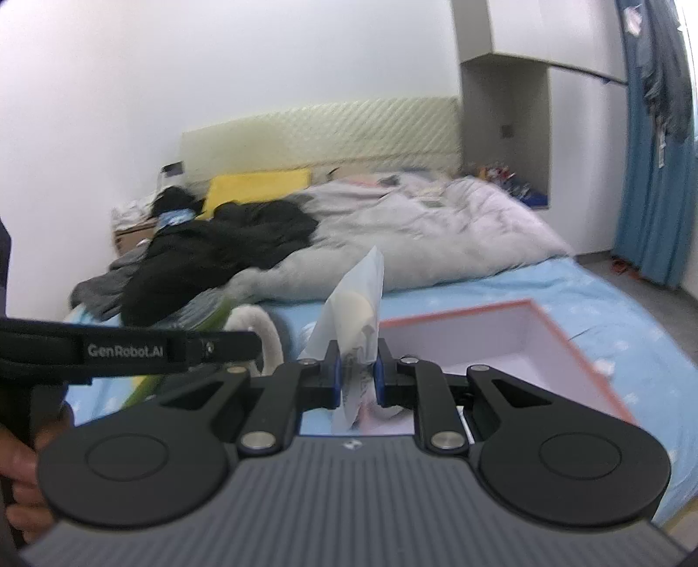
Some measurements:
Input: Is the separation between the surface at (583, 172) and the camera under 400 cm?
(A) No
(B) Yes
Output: B
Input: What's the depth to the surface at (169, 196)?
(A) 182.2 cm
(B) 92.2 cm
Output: A
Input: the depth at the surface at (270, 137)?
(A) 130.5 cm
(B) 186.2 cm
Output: B
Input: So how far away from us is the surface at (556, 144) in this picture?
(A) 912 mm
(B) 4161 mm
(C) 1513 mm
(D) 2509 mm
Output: C
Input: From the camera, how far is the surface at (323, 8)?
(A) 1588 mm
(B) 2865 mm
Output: A
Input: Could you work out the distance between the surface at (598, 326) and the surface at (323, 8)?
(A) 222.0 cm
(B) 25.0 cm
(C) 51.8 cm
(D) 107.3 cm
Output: A
